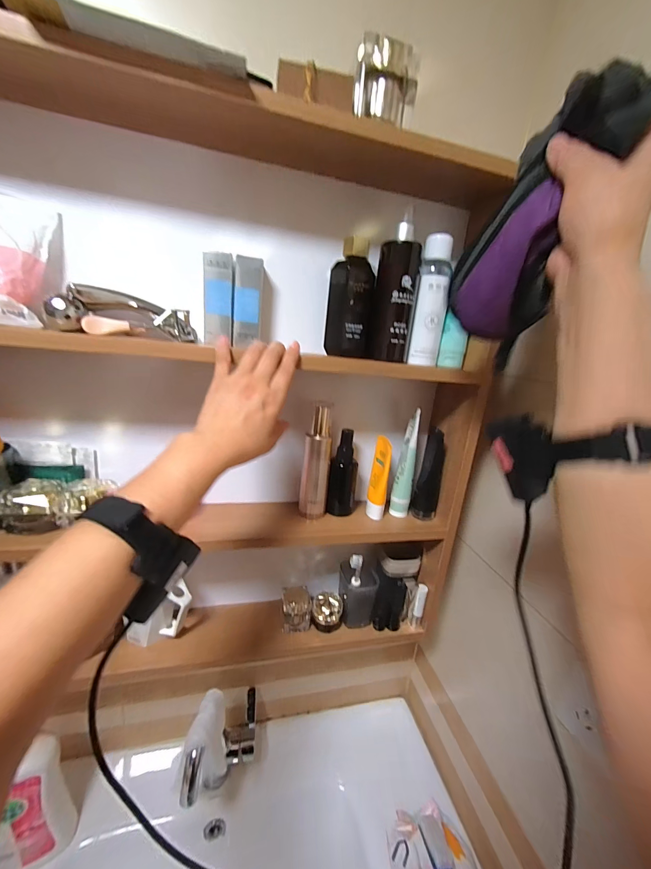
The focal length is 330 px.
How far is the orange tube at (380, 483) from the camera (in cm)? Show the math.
Endpoints: (384, 436), (373, 520)
True size ≈ 13.5 cm
Apparent size = sqrt((384 - 373)^2 + (520 - 436)^2) = 85 px
Distance from the camera = focal length * true size / apparent size = 330 * 13.5 / 85 = 52.4 cm
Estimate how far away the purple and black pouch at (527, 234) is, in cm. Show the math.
Endpoints: (631, 61), (470, 336)
True size ≈ 26.2 cm
Apparent size = sqrt((631 - 470)^2 + (336 - 61)^2) = 319 px
Distance from the camera = focal length * true size / apparent size = 330 * 26.2 / 319 = 27.1 cm
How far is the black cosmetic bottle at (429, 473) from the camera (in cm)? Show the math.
Endpoints: (439, 429), (420, 520)
True size ≈ 15.0 cm
Apparent size = sqrt((439 - 420)^2 + (520 - 429)^2) = 93 px
Distance from the camera = focal length * true size / apparent size = 330 * 15.0 / 93 = 53.2 cm
